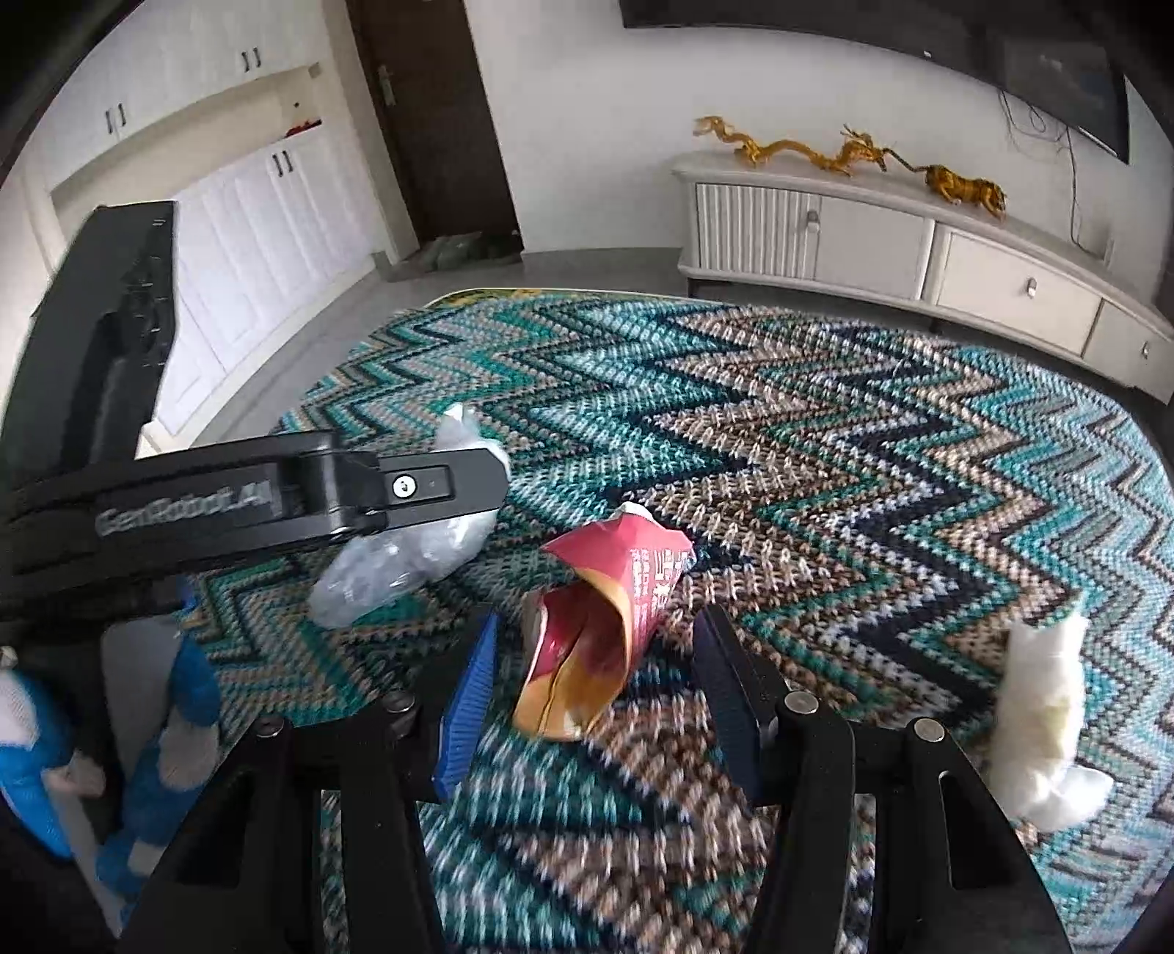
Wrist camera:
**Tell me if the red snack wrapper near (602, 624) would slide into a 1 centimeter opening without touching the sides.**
No.

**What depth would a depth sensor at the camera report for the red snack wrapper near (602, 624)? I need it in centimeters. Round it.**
Approximately 12 centimeters.

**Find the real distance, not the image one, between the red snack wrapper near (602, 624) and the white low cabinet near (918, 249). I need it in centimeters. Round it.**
Roughly 114 centimeters in a straight line.

